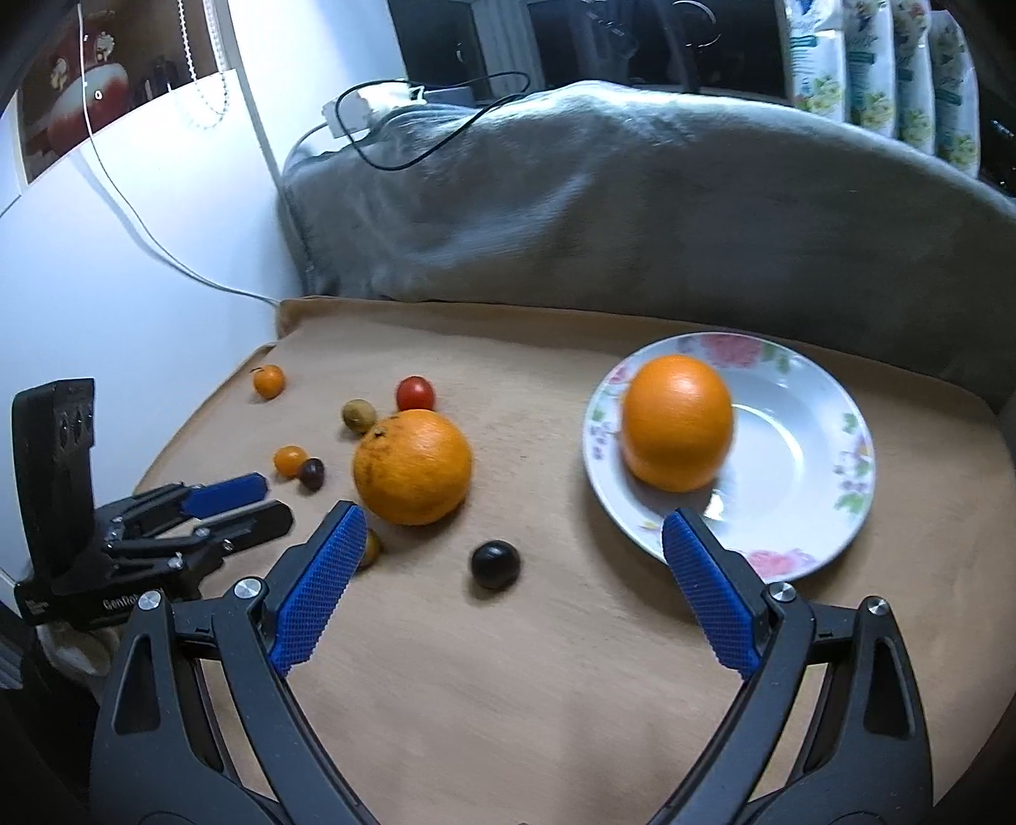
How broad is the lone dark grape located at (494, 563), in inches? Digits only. 1.0
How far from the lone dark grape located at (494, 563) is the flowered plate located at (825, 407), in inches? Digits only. 8.8
